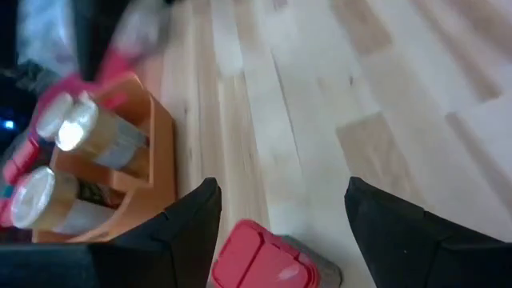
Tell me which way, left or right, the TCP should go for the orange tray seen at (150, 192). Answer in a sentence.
To reach the orange tray, the hand has to go left.
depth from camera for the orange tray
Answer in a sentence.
The camera sees the orange tray at a depth of 27.0 cm.
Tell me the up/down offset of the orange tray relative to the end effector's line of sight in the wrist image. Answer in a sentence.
In the eye-in-hand camera, the up/down gap between the gripper's aim and the orange tray is 8.2 cm down.
